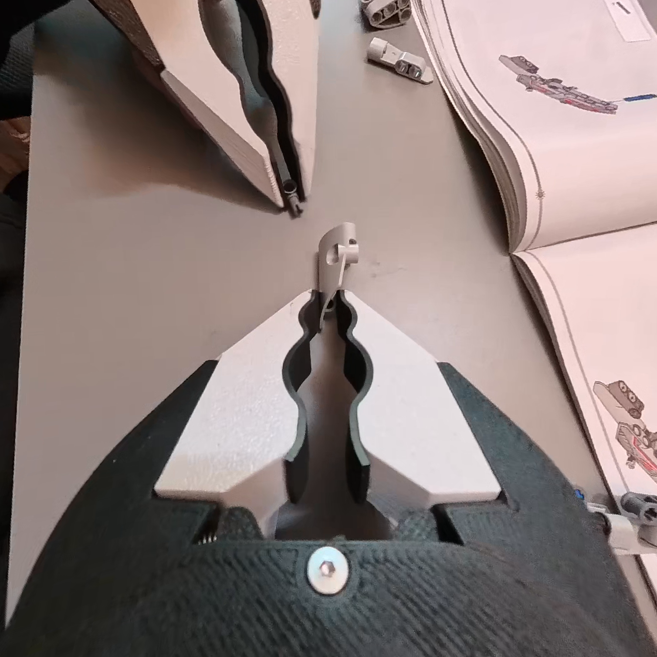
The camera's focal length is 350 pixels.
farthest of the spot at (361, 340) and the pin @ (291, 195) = the pin @ (291, 195)
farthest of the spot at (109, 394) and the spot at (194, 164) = the spot at (194, 164)
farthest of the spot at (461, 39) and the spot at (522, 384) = the spot at (461, 39)
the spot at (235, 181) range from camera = 17 centimeters
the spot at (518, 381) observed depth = 15 centimeters
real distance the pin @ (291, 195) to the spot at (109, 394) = 12 centimeters
